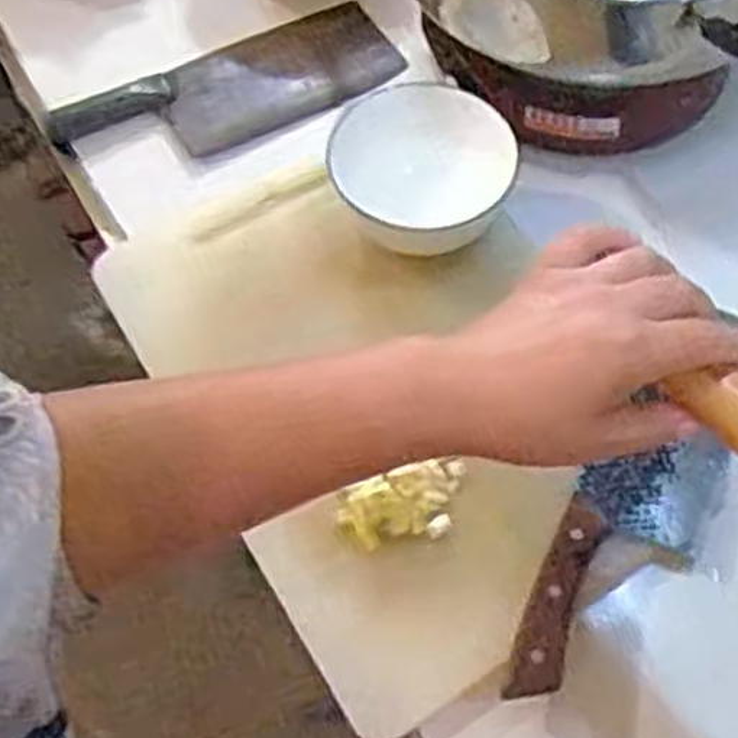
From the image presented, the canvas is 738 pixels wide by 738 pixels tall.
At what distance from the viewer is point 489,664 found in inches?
25.63

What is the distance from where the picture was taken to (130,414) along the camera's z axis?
449 mm

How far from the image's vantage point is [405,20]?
0.869 m

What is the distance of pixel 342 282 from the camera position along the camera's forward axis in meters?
0.778

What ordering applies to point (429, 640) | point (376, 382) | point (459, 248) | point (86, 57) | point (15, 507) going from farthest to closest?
point (86, 57), point (459, 248), point (429, 640), point (376, 382), point (15, 507)

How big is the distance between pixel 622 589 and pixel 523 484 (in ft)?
0.297

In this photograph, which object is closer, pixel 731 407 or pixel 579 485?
pixel 731 407

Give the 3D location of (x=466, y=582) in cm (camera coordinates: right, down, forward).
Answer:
(6.1, 12.9, 66.7)

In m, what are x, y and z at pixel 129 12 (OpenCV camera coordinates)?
(-0.213, -0.321, 0.963)

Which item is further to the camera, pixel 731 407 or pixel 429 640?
pixel 429 640

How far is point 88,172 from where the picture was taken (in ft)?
2.889

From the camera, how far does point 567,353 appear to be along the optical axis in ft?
1.462

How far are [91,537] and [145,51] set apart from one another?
0.638 meters

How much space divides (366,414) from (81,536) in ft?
0.404

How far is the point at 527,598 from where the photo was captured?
65.2 centimetres

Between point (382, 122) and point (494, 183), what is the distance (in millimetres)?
100

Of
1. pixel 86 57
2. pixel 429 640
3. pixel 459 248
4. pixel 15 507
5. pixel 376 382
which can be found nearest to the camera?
pixel 15 507

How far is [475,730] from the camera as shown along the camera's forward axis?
2.133ft

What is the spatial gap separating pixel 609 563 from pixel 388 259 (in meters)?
0.261

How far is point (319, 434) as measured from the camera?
0.450m

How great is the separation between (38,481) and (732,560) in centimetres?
44.2

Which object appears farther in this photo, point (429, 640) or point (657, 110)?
point (657, 110)

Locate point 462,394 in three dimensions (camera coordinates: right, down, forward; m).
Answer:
(0.040, 0.010, 0.448)
